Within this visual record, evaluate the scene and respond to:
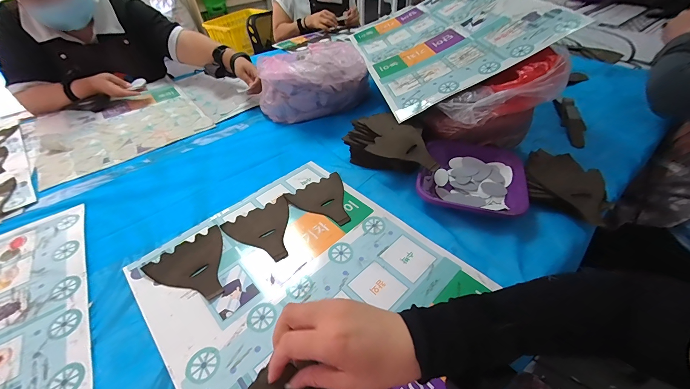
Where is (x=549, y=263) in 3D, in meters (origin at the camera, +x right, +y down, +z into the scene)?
(0.314, 0.106, 0.446)

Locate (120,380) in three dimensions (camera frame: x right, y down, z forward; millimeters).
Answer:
(-271, 224, 350)

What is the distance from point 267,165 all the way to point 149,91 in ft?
1.96

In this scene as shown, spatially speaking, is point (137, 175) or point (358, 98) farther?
point (358, 98)

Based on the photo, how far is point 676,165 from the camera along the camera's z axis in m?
0.67

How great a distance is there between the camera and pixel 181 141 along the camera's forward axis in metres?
0.71

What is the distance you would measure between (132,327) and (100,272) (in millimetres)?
127

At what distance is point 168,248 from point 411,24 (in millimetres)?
820

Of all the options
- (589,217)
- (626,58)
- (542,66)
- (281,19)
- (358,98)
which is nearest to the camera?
(589,217)

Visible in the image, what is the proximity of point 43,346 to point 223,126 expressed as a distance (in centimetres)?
53.4

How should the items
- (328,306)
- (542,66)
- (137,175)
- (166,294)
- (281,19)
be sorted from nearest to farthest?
(328,306), (166,294), (542,66), (137,175), (281,19)

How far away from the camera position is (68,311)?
41.3 cm

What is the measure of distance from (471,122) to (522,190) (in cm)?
15.1

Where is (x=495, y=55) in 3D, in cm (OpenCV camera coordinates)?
(30.0, -27.7, 57.9)

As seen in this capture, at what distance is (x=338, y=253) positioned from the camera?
0.46 meters

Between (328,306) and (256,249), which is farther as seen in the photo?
(256,249)

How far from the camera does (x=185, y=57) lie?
88.1cm

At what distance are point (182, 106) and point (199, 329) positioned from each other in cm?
68.4

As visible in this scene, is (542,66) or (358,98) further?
(358,98)

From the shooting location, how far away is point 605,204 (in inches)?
19.52

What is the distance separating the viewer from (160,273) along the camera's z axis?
447 mm

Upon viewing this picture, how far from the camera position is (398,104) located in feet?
2.00

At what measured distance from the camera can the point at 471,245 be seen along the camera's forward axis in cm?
46.0
